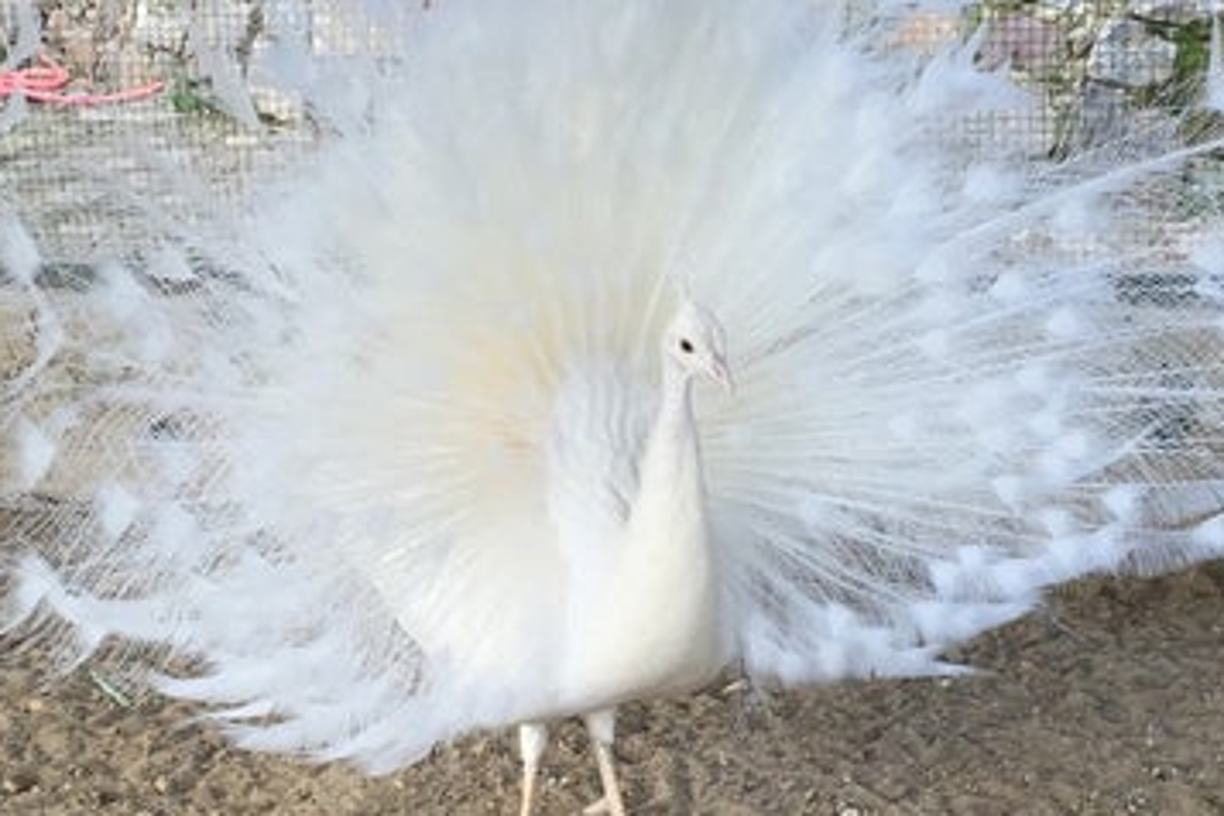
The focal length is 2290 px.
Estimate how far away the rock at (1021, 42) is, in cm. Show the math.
Edges: (980, 33), (1064, 48)
Real size: about 18.7 cm
Size in pixels = sqrt((1064 - 980)^2 + (48 - 33)^2) = 85 px
Distance from the camera = focal length * real size / size in pixels = 2290 * 18.7 / 85 = 503.8 cm
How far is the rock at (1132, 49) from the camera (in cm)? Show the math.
Edges: (1088, 54), (1178, 54)
Real size: about 21.9 cm
Size in pixels = 1178 - 1088 = 90 px
Distance from the camera = focal length * real size / size in pixels = 2290 * 21.9 / 90 = 557.2 cm
